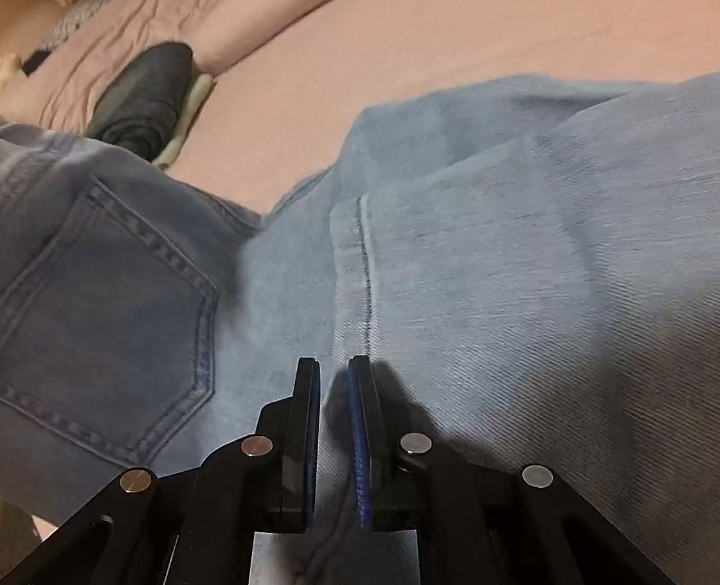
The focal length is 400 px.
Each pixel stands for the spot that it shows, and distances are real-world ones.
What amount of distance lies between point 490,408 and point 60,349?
13.2 cm

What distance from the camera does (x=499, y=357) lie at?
91 millimetres

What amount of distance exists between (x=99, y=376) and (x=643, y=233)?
169 millimetres

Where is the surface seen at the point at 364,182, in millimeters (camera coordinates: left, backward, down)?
(-2, -138, -39)

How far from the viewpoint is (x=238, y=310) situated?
0.169 metres

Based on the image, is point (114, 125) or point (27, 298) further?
point (114, 125)

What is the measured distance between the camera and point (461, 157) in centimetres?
11.7

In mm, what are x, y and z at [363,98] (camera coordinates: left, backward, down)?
(-4, -216, -115)

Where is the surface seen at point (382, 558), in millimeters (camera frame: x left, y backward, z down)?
(-7, -84, 67)

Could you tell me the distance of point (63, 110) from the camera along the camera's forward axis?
0.593 metres

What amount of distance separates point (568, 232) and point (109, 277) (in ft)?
0.495

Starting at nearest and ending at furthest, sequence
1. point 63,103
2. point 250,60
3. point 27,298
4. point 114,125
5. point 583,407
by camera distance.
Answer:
point 583,407 < point 27,298 < point 114,125 < point 250,60 < point 63,103

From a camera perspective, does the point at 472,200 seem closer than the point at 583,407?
No

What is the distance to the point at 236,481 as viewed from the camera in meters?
0.062

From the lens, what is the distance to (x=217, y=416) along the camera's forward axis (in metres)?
0.149

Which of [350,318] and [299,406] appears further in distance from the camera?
[350,318]

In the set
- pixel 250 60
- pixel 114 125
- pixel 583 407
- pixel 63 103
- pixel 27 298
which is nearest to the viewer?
pixel 583 407

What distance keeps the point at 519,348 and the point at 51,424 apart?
140mm

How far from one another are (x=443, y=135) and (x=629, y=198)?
65 mm

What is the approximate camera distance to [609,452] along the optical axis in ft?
0.231

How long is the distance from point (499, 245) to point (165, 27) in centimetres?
91.9

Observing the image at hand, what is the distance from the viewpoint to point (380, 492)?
0.215 ft

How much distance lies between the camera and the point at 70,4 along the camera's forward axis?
87.0cm
